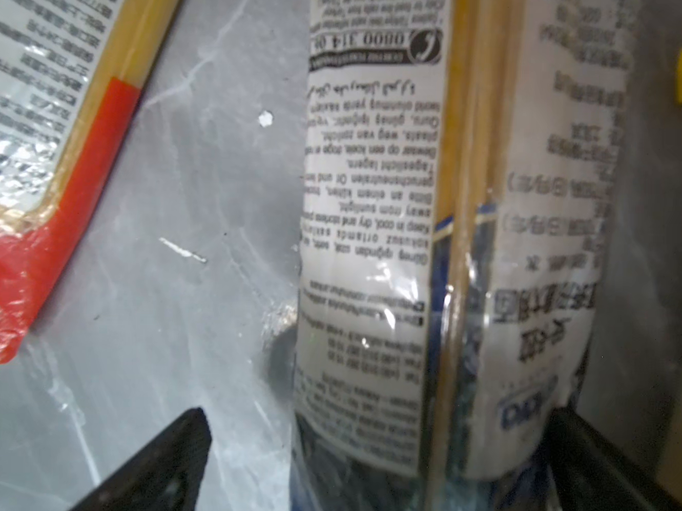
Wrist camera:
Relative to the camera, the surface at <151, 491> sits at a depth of 3in.
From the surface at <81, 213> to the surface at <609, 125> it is 6in.
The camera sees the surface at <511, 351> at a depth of 3in.
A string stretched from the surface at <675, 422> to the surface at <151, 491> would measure 5in.
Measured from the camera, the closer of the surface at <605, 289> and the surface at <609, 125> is the surface at <609, 125>.
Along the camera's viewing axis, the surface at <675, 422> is 3in out.
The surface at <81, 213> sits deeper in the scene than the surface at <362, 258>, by 2in.
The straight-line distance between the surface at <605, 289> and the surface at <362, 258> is 3in.
